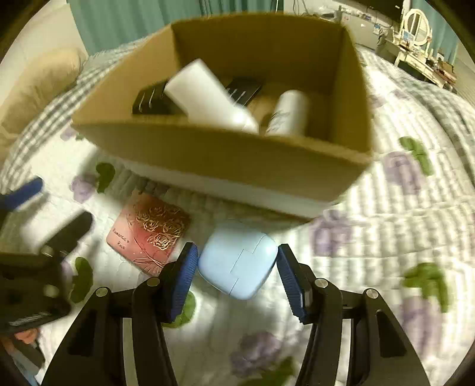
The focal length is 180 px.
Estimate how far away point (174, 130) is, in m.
0.073
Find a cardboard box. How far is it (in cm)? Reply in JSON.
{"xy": [226, 154], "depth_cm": 8.0}
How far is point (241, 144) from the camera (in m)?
0.069
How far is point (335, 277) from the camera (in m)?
0.118
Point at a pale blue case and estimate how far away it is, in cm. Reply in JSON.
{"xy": [237, 263], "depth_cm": 10.4}
